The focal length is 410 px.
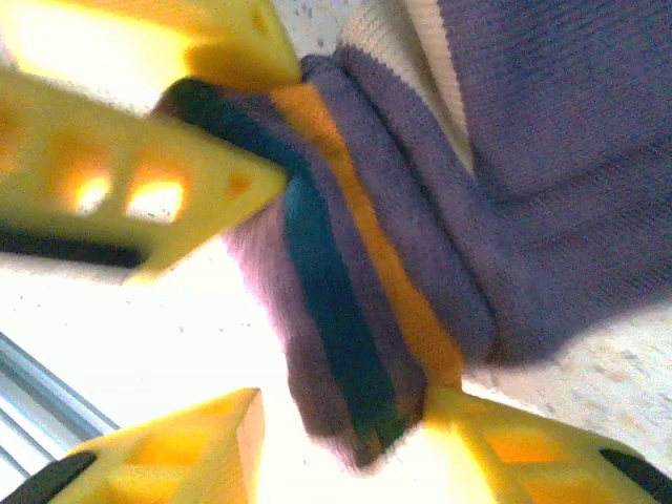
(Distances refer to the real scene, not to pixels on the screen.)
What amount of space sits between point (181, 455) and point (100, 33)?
0.080 meters

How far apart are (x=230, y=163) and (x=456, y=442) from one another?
62 millimetres

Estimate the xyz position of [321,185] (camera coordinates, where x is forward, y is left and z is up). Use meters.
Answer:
(0.085, 0.003, 0.015)

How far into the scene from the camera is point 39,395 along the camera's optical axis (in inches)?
9.63

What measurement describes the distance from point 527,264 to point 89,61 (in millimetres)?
106

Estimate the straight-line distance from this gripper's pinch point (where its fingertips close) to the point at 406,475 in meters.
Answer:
0.052

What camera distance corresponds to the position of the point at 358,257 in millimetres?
86

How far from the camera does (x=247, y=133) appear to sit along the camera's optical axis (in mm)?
84

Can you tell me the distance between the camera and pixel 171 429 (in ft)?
0.236

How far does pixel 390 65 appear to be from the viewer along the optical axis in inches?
3.52

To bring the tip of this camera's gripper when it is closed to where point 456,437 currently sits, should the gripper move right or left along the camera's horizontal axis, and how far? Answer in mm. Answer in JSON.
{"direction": "right", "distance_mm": 19}

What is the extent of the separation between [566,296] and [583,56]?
5.3cm

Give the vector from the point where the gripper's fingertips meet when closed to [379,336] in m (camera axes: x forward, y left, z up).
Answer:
(-0.008, -0.007, 0.018)

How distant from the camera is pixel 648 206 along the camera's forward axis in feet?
0.287

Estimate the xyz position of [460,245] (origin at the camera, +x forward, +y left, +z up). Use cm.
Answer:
(8.9, -2.7, 0.2)

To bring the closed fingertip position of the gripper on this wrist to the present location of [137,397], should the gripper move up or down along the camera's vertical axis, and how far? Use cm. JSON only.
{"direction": "down", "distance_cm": 3.0}

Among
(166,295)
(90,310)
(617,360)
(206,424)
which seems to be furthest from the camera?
(90,310)

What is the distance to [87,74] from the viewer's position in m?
0.092

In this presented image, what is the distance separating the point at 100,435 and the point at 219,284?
150 mm

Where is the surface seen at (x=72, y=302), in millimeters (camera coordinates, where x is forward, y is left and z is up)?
(199, 129, -23)

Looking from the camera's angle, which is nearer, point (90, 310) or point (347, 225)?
point (347, 225)

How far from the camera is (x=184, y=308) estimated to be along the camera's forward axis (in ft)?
0.534

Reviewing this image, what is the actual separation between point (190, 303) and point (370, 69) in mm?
113

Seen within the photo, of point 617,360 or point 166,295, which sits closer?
point 617,360

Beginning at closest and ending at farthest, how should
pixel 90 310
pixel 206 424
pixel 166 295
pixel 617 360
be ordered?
pixel 206 424
pixel 617 360
pixel 166 295
pixel 90 310

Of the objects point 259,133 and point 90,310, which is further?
point 90,310

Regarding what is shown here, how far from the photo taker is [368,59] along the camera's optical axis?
90 millimetres
